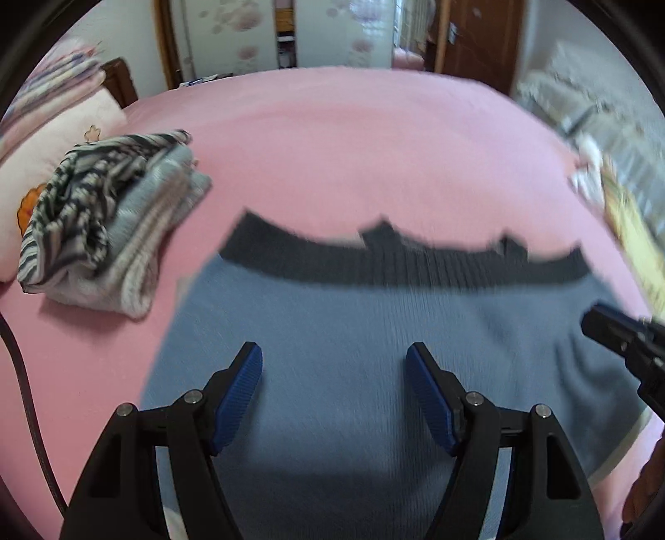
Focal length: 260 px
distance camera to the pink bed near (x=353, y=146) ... 33.9 centimeters
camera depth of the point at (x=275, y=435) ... 12.0 centimeters
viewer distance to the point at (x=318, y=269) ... 18.3 centimeters
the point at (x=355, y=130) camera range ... 37.7 centimeters
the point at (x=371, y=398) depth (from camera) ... 13.2 centimeters
